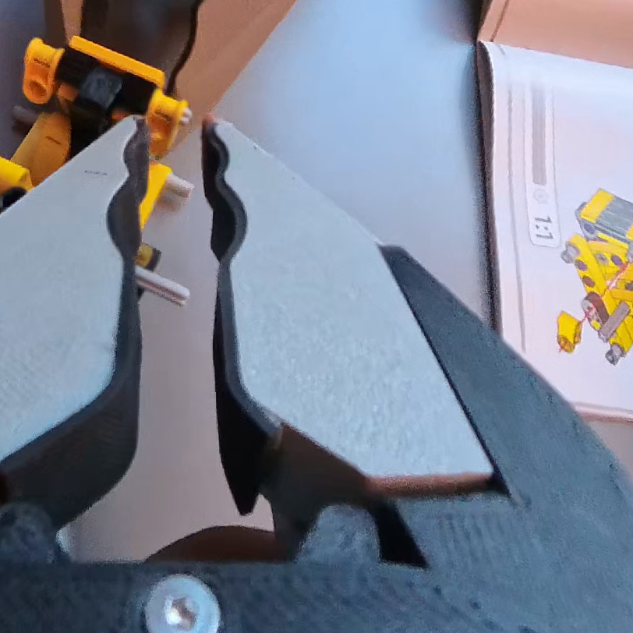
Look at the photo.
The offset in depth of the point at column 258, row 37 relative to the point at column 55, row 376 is 7.6 cm.
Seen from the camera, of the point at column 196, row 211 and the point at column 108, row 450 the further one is the point at column 196, row 211.
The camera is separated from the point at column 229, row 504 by 16.8 cm.
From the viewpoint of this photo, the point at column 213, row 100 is 15.9 cm away.
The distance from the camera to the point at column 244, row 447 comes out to 7.8 cm.
